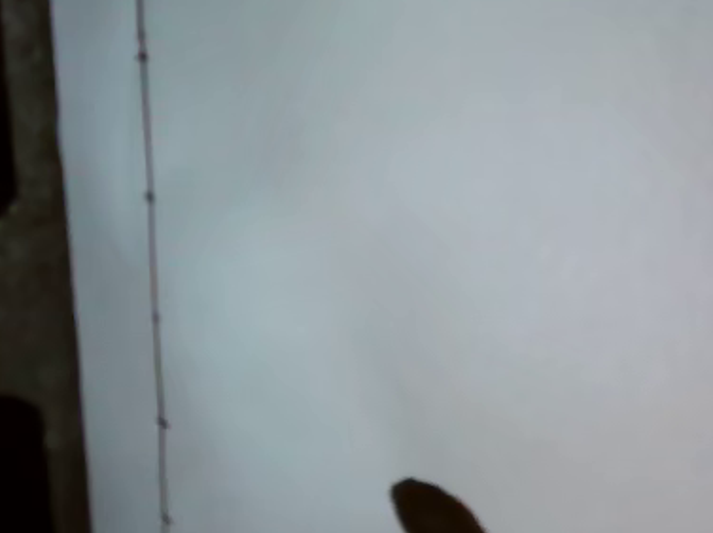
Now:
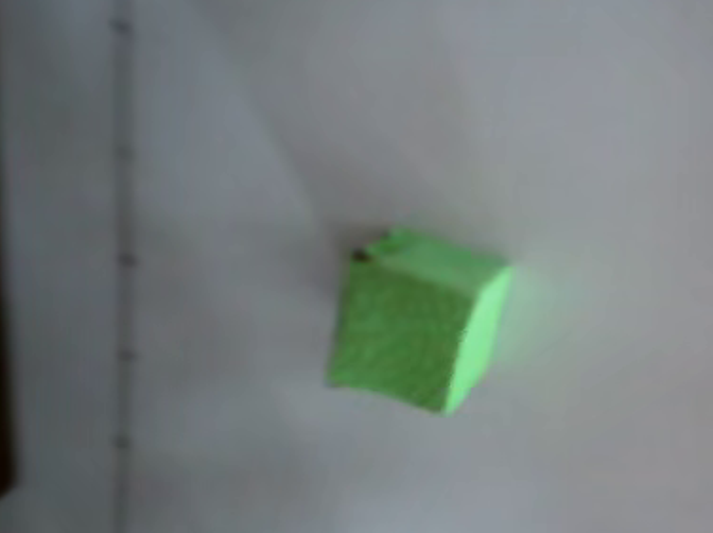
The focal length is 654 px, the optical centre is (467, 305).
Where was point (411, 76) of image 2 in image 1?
[386, 255]
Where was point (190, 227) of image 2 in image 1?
[207, 399]
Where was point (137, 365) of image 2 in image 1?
[174, 532]
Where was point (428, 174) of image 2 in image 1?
[412, 372]
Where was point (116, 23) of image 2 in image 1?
[146, 192]
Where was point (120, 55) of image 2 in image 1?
[151, 223]
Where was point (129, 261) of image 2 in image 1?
[165, 426]
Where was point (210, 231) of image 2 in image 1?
[224, 406]
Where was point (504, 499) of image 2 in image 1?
out of view
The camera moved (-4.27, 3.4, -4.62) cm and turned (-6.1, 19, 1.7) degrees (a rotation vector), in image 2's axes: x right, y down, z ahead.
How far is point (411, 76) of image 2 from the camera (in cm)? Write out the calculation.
Match in image 1: (386, 255)
Lens distortion: small
With the camera's turn undone = (386, 255) rotated by (6.1, -19, -1.7) degrees = (141, 181)
Disparity in x = 141 - 411 = -270 px
Pixels from centre = 141 - 467 = -326 px
Depth = (focal length * move right - pixels from centre * move ahead) / disparity = (654 * (-4.27) - (-326) * (-4.62)) / (-270) = (-2792.58 - 1506.12) / (-270) = -4298.7 / (-270) = 15.9 cm
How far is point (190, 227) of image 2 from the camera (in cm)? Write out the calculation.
Match in image 1: (207, 399)
Lens distortion: small
With the camera's turn undone = (207, 399) rotated by (6.1, -19, -1.7) degrees = (-87, 354)
Disparity in x = -87 - 190 = -277 px
Pixels from centre = -87 - 467 = -554 px
Depth = (focal length * move right - pixels from centre * move ahead) / disparity = (654 * (-4.27) - (-554) * (-4.62)) / (-277) = (-2792.58 - 2559.48) / (-277) = -5352.06 / (-277) = 19.3 cm
